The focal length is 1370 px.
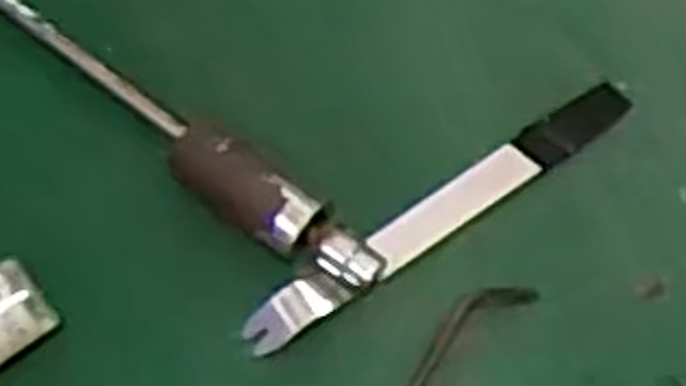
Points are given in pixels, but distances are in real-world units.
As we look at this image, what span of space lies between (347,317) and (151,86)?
167 mm

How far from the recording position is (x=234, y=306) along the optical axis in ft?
2.515

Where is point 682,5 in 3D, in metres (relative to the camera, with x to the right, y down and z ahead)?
(0.189, -0.104, 0.766)

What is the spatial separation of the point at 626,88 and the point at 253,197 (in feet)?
0.706

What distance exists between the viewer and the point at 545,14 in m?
0.771

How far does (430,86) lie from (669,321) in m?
0.181

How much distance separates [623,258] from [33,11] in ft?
1.148

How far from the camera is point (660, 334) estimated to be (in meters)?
0.715

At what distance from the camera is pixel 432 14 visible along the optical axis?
2.554ft

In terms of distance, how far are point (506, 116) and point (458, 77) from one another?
0.115 feet

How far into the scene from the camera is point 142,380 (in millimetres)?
741

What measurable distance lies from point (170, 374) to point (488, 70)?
9.53 inches

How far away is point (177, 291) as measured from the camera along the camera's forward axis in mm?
759

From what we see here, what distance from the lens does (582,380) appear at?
2.344ft

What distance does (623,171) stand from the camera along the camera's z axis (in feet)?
2.438

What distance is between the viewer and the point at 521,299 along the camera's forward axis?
729mm

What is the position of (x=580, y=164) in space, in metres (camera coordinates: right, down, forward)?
(0.129, -0.015, 0.747)

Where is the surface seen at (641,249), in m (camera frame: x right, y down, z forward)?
(0.158, 0.030, 0.730)
